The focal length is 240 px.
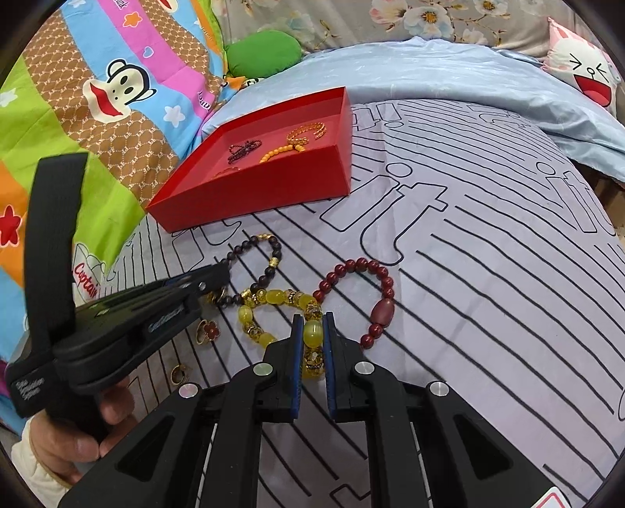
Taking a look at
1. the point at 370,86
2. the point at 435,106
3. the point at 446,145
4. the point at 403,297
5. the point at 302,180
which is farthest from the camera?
the point at 370,86

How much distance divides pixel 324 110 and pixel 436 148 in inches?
8.27

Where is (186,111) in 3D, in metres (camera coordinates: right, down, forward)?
(-0.305, -0.363, 0.438)

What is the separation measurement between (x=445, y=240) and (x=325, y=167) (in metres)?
0.105

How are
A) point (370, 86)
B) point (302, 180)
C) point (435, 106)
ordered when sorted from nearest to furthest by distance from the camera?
point (302, 180) < point (435, 106) < point (370, 86)

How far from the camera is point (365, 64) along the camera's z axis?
0.469 metres

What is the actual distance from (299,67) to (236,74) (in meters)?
0.261

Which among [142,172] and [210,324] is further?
[142,172]

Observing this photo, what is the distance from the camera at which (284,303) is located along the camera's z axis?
0.162m

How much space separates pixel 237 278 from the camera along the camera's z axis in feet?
0.618

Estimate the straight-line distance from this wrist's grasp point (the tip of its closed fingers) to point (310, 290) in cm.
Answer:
3.6

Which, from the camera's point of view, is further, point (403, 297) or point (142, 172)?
point (142, 172)

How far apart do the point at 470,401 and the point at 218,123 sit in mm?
619

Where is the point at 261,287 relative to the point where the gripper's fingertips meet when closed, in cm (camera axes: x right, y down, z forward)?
(-3.9, -1.9, 4.4)

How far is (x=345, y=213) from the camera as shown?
19.2cm

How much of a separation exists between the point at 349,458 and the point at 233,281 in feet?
0.498

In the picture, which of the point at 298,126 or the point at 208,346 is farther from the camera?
the point at 298,126

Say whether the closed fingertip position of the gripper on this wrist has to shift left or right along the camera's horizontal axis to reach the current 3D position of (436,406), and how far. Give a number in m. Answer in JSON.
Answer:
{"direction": "right", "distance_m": 0.035}

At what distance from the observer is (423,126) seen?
250 millimetres

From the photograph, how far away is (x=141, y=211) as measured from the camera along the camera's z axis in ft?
1.178

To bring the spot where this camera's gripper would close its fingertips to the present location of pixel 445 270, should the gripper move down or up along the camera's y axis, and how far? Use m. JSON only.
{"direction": "up", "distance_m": 0.032}

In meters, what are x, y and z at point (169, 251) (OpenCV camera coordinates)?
(-0.168, -0.014, 0.248)

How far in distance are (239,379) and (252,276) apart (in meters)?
0.120

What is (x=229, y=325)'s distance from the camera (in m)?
0.165

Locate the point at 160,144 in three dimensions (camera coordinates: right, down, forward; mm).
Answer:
(-314, -243, 379)

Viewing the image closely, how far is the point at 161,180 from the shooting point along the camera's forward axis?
39.6 centimetres

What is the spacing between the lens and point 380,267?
0.150 metres
